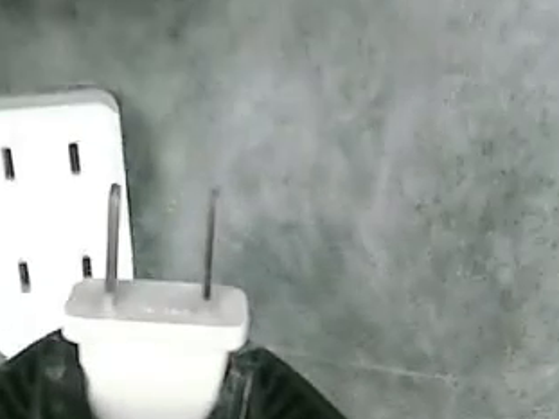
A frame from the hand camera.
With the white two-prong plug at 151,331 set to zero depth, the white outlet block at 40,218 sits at 0.038 m.
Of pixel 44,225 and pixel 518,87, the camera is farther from pixel 518,87.
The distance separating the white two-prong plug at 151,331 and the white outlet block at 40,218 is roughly 0.050 m.
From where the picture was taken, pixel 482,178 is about 0.202 m away.
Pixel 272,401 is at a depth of 0.114 m.
